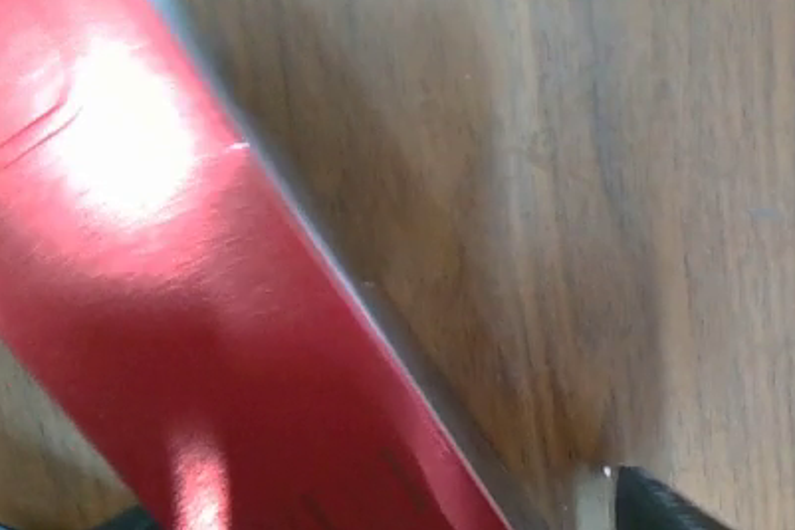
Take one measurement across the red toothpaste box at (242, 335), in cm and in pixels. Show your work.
True size: about 3.7 cm
Endpoints: (101, 449), (336, 260)
Size in the image = sqrt((336 - 101)^2 + (449 - 260)^2) = 302 px
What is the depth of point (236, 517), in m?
0.099
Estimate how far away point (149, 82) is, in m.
0.084
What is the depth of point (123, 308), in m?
0.090
